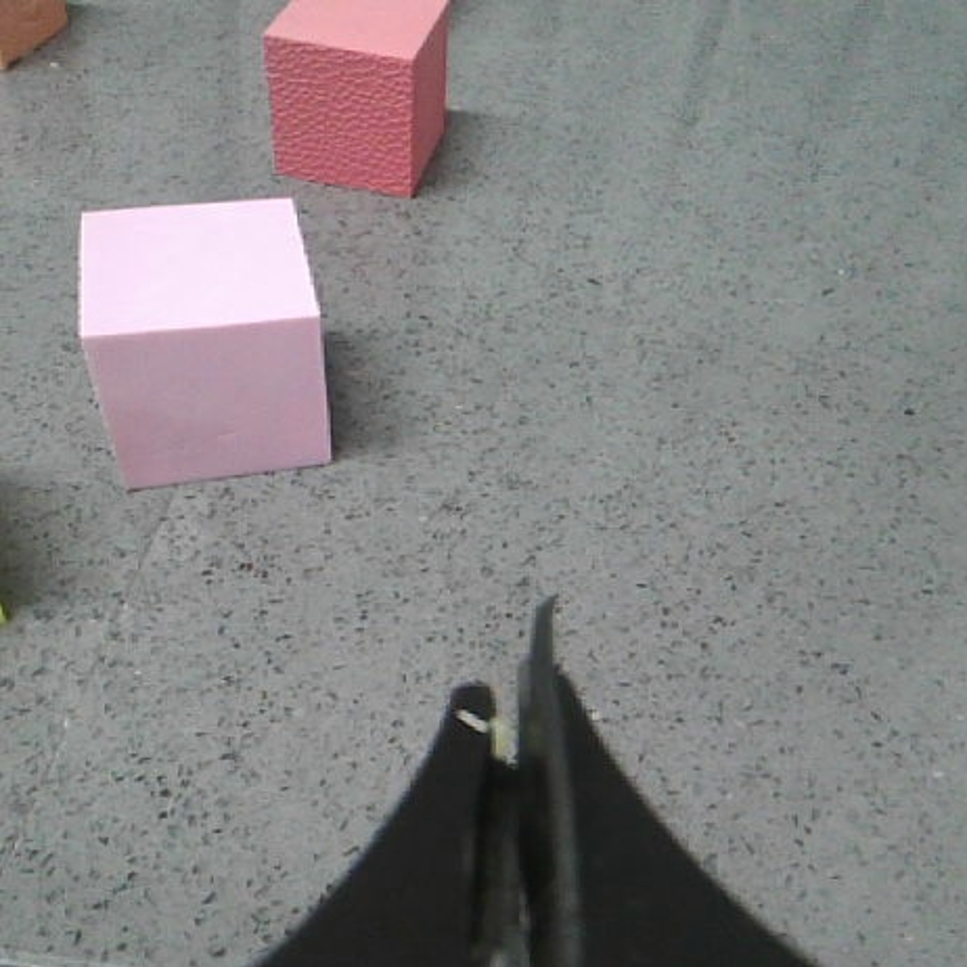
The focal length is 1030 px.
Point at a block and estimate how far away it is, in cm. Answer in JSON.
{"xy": [356, 68], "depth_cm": 40.1}
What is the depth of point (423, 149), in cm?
44.6
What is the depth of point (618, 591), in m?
0.301
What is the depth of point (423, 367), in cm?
36.4
